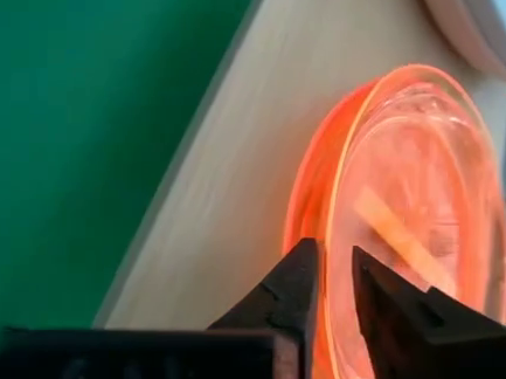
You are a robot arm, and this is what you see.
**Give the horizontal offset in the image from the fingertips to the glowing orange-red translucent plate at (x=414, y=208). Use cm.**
Around 4.8 cm right.

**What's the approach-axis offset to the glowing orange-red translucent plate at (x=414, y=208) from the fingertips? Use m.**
Still 0.075 m.

